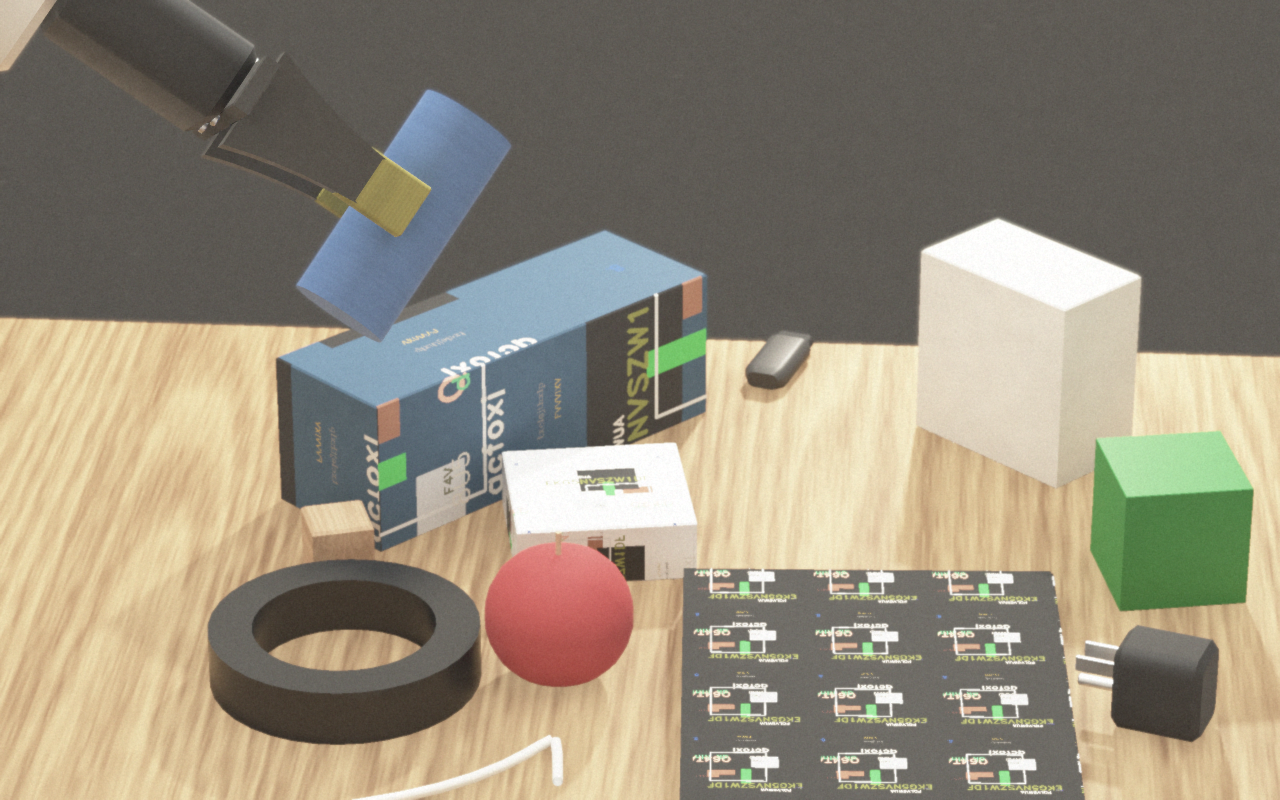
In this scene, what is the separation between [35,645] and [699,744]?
11.71 inches

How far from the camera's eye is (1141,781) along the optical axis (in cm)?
173.1

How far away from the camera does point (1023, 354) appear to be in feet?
6.374

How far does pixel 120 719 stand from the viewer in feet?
5.820

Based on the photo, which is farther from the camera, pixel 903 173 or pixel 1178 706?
pixel 903 173

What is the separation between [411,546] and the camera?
1906 mm

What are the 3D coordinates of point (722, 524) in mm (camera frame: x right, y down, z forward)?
(36, 55, 1925)

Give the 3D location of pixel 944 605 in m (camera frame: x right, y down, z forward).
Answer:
(0.127, 0.086, 1.826)

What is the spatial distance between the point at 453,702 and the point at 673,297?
28.2 cm

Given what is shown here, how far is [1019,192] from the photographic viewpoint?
4501 mm

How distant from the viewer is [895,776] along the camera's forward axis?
1703mm

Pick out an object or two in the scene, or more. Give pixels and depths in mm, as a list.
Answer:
- block (1171, 520): 1838 mm
- box (492, 383): 1915 mm

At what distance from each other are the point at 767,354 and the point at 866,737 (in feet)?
1.182

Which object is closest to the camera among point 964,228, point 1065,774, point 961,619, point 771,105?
point 1065,774

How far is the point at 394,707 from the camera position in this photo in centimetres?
175.4

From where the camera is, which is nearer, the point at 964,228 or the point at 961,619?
the point at 961,619

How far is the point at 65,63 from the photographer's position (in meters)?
4.816

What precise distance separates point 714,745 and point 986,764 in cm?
10.7
